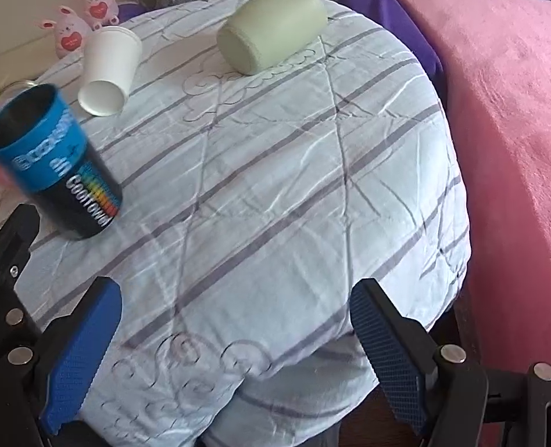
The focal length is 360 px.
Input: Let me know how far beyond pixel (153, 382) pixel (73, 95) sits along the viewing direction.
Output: 181 millimeters
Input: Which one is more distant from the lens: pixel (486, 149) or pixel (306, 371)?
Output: pixel (486, 149)
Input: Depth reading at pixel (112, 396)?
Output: 204 millimeters
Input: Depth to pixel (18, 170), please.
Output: 178 millimeters
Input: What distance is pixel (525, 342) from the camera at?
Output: 377 millimeters
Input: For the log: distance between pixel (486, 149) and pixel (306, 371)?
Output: 455 millimeters
